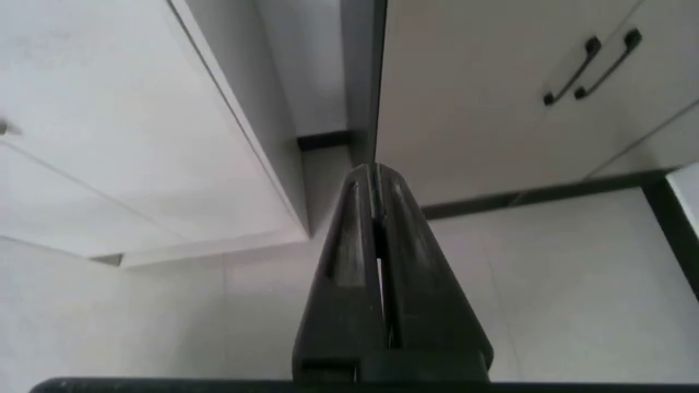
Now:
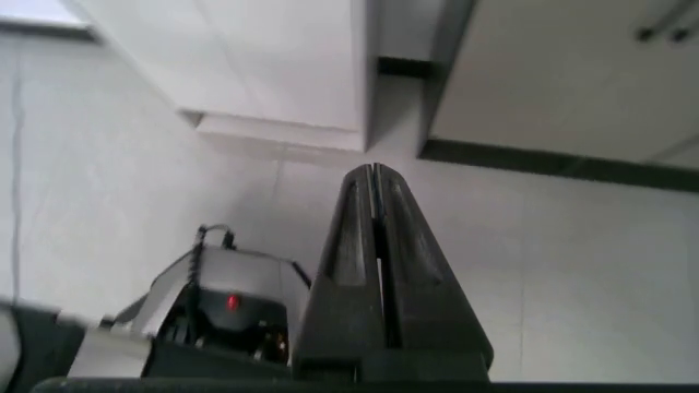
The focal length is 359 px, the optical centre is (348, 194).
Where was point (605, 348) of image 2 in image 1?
out of view
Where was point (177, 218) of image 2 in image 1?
hidden
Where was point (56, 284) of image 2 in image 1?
out of view
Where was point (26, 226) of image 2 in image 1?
out of view
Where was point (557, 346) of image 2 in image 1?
out of view
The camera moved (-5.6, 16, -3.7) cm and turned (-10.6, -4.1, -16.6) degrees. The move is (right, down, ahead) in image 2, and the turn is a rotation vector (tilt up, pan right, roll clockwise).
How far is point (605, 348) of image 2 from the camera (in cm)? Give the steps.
Same point in image 1: out of view, so can't triangulate
Depth: about 104.7 cm
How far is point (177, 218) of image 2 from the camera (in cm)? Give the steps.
Same point in image 1: hidden, so can't triangulate
Depth: about 113.1 cm
